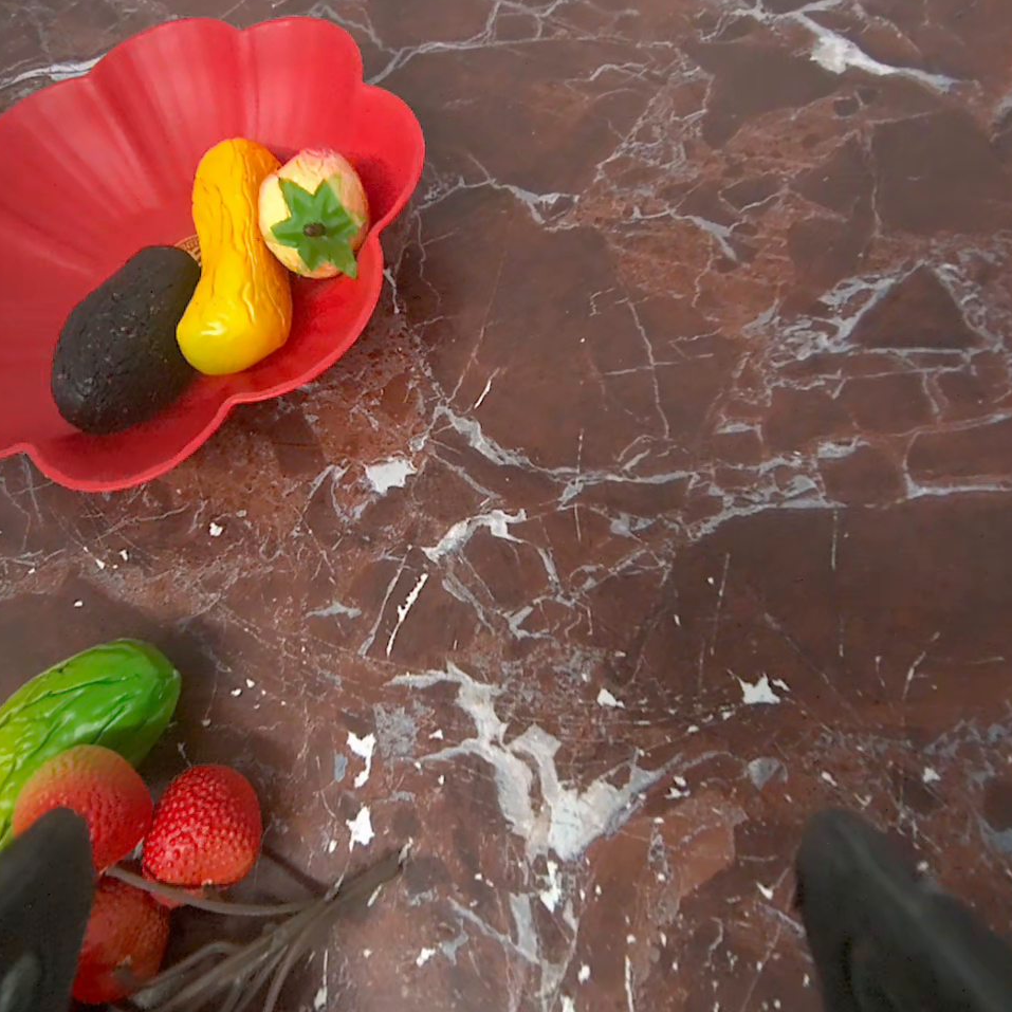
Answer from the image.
**Question:** To grasp the strawberry @ x=205, y=822, what opening width is needed (metres)? Digits only.
**Answer:** 0.033

**Question:** what is distance of the red scalloped fruit bowl to the camera
In metres, please. Digits only.
**Answer:** 0.389

**Question:** how far away is the strawberry @ x=205, y=822 from the camera in this shot
In metres, please. Digits only.
**Answer:** 0.226

